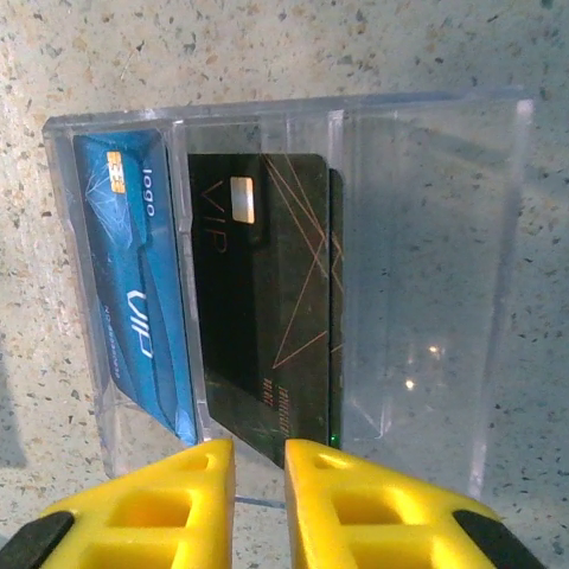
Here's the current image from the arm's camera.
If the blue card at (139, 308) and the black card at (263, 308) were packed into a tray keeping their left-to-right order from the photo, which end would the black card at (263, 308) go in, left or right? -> right
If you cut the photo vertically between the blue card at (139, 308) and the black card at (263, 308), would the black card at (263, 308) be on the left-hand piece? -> no
